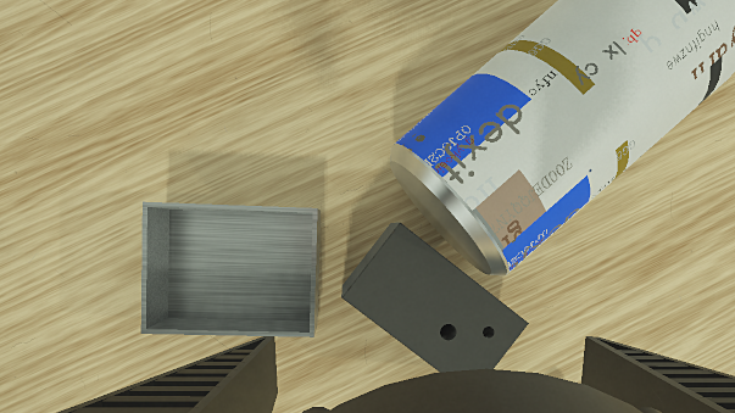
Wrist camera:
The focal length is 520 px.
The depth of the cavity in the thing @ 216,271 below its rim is 1.0 inches.
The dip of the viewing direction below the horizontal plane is 86 deg.
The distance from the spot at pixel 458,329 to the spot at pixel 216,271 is 4.3 inches.
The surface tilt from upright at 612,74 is 88 deg.
